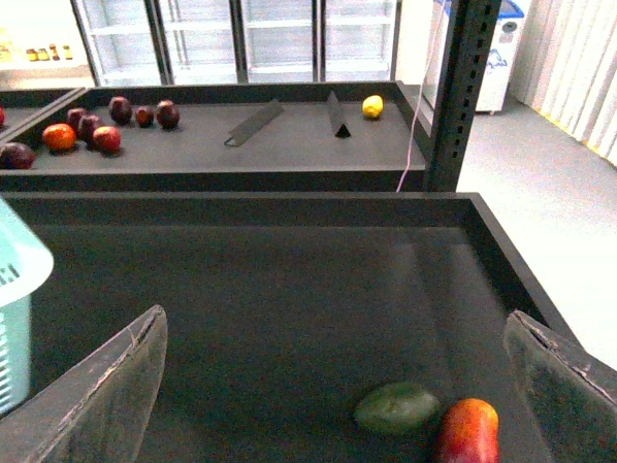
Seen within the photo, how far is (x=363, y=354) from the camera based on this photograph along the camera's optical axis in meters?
0.578

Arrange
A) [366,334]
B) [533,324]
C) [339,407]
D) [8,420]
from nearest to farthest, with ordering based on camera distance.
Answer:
1. [8,420]
2. [533,324]
3. [339,407]
4. [366,334]

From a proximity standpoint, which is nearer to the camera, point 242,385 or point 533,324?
point 533,324

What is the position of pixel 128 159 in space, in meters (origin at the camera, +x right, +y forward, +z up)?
(-0.506, 1.143, 0.203)

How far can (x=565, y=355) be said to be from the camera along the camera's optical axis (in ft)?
0.266

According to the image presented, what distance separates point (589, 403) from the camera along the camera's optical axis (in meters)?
0.074

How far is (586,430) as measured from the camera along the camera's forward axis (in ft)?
0.248

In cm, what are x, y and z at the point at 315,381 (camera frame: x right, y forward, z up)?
(0.9, 54.0, -19.7)

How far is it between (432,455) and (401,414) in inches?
1.94

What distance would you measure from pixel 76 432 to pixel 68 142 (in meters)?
1.359

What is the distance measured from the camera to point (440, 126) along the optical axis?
78.8cm

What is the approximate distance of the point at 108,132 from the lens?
46.31 inches

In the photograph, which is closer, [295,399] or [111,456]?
[111,456]

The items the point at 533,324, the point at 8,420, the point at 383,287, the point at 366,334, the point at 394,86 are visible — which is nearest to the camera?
the point at 8,420

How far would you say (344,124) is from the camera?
124.4 cm

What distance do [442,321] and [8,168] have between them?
113.1 centimetres

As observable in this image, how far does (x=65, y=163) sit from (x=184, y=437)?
94.1 centimetres

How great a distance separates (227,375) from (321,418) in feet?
0.458

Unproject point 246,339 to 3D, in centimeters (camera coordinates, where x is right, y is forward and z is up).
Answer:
(-9.2, 60.3, -16.0)

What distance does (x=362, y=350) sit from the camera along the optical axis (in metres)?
0.586

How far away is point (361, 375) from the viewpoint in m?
0.546

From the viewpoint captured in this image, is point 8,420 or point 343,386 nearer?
point 8,420

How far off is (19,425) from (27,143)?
1391 millimetres
